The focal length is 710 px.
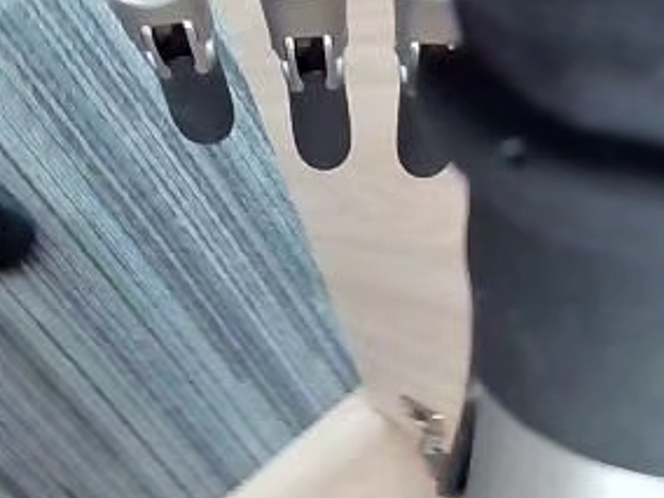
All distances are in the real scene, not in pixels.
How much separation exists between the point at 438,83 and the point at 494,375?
27 mm

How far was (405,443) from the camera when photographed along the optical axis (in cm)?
63.4

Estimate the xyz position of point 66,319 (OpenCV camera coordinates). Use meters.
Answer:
(-0.212, 0.057, 0.597)

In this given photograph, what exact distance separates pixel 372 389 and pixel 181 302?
187mm

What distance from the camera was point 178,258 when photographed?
0.628 meters

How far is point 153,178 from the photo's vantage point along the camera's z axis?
0.615 m

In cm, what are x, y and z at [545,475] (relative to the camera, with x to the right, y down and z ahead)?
(2.0, 2.1, 6.5)

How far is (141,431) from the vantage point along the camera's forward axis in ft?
2.058

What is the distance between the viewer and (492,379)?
6.6cm

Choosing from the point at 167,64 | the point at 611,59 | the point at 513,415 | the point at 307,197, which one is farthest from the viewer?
the point at 307,197

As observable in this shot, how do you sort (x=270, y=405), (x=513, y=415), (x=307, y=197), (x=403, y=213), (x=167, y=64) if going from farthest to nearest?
(x=270, y=405) > (x=307, y=197) > (x=403, y=213) > (x=167, y=64) > (x=513, y=415)

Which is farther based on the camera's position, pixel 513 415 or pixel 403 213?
pixel 403 213

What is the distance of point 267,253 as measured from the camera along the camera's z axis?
659 millimetres

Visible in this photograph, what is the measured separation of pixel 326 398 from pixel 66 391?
0.765 feet

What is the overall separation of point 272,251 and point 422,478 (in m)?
0.255

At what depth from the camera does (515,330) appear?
60 mm

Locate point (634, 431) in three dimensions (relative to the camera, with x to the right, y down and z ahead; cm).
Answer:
(2.6, 1.6, 5.9)

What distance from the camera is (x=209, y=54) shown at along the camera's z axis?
162mm

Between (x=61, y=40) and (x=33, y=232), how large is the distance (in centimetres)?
14.9

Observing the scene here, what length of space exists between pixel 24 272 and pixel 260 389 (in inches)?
8.79

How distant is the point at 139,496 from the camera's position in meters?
0.631

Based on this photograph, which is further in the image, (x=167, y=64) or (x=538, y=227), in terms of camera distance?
(x=167, y=64)

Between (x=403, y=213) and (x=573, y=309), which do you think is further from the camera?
(x=403, y=213)
